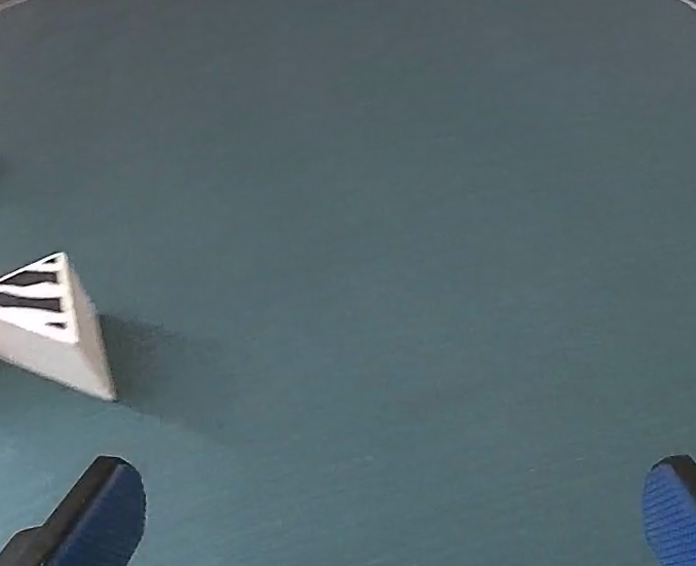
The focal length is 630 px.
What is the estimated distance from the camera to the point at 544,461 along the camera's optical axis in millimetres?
155

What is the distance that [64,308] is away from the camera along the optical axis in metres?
0.17

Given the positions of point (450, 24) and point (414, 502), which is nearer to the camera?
point (414, 502)

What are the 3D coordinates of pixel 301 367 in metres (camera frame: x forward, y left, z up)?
(0.184, 0.014, -0.025)

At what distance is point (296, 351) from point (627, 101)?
19.5 cm

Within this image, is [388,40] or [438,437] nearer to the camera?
[438,437]

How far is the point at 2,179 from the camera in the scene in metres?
0.28

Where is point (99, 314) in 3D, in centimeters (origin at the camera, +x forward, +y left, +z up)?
(20.7, 8.6, -1.1)

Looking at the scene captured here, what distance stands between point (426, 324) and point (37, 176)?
0.20 metres

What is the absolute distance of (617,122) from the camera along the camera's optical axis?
10.00 inches

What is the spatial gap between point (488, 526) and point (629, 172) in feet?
0.51

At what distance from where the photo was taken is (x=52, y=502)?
0.16 m

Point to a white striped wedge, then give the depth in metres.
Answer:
(46, 325), 0.166 metres

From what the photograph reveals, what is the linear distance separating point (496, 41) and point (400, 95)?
7.4 cm

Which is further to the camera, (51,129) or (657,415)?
(51,129)

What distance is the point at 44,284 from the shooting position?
17.8cm

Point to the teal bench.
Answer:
[395, 227]

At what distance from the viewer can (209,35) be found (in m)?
0.35

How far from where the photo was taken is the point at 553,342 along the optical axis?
0.18 metres
